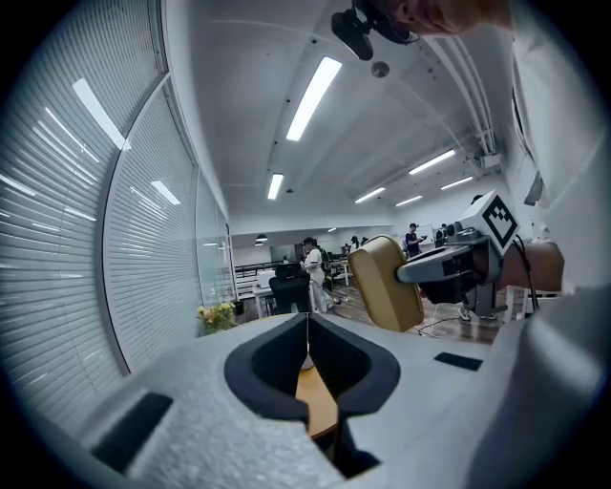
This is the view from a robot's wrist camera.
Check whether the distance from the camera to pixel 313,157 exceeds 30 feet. No.
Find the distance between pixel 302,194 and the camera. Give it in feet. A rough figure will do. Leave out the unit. 18
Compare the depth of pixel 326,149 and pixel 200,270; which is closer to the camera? pixel 200,270
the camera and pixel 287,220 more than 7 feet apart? Yes.
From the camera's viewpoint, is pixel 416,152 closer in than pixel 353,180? Yes.
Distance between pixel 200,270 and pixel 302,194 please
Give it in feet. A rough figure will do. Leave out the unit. 15
